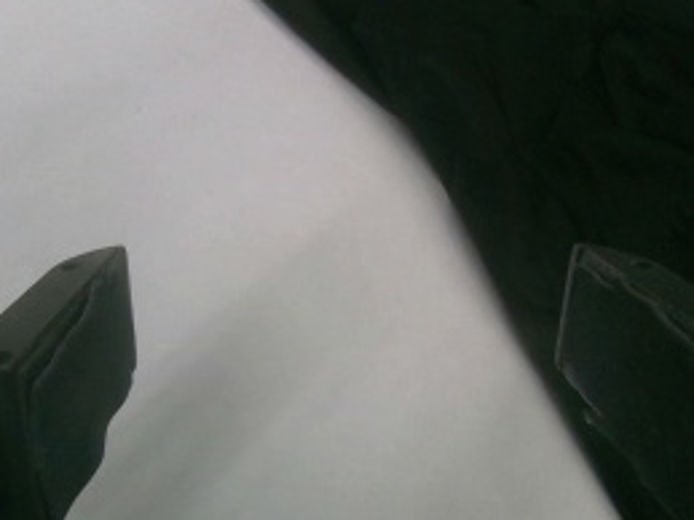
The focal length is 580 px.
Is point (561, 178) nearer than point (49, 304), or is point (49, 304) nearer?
point (49, 304)

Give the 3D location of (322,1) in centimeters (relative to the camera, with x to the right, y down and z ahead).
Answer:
(-0.9, -9.9, 21.9)

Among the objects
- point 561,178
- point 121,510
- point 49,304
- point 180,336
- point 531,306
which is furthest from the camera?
point 561,178

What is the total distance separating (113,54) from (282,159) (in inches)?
2.61

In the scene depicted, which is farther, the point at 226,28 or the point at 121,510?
the point at 226,28

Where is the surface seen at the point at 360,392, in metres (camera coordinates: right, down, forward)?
(0.003, 0.034, 0.154)

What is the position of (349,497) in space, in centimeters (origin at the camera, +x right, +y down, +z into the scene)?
(0.0, 5.6, 14.0)

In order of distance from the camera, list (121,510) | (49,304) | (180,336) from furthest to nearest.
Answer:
(180,336) > (121,510) > (49,304)

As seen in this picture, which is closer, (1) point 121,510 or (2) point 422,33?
(1) point 121,510

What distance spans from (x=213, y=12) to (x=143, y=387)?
140mm

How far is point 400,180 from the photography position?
19.4 centimetres

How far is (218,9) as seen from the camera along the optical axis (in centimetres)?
20.8

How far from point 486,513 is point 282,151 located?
11.7 centimetres

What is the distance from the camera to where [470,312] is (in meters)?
0.18

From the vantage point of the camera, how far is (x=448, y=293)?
0.18 meters

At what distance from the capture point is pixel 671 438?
7.9 cm

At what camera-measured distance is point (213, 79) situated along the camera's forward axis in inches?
7.51

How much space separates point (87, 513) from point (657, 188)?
0.719ft

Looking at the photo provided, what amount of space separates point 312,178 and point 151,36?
7.6cm

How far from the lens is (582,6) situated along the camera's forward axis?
0.28 meters

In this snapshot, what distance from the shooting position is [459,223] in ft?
0.64

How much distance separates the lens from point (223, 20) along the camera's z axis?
20.6 centimetres

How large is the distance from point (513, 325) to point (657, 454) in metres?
0.10
